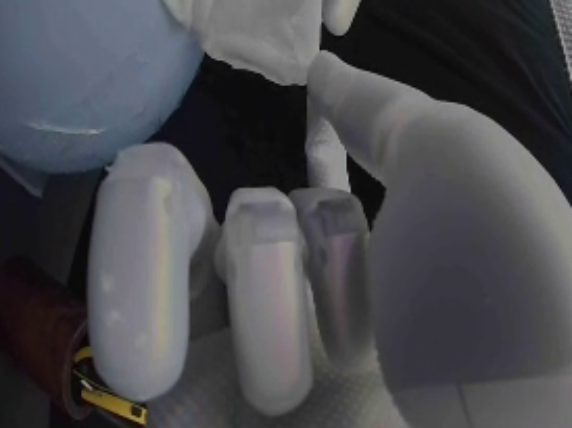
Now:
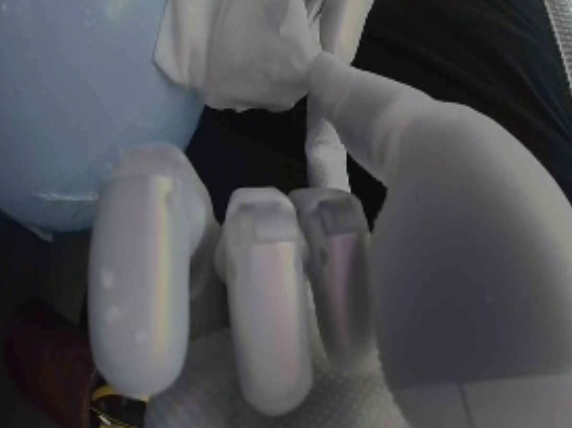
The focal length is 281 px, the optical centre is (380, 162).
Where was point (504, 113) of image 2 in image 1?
[504, 105]
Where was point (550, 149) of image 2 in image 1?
[548, 144]
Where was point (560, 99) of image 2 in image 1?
[561, 95]
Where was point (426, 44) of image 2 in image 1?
[429, 30]
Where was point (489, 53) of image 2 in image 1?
[491, 44]
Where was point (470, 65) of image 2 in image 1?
[472, 54]
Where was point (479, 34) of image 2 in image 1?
[482, 24]
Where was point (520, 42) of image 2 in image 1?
[523, 36]
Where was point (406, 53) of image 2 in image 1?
[408, 37]
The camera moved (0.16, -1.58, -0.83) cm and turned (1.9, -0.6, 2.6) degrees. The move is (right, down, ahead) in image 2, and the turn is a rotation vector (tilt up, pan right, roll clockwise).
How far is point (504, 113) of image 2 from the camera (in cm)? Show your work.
Same point in image 1: (504, 105)
Lens distortion: too large to triangulate
Depth ≈ 121.0 cm
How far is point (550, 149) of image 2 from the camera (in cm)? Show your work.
Same point in image 1: (548, 144)
Lens distortion: too large to triangulate
Depth ≈ 128.5 cm
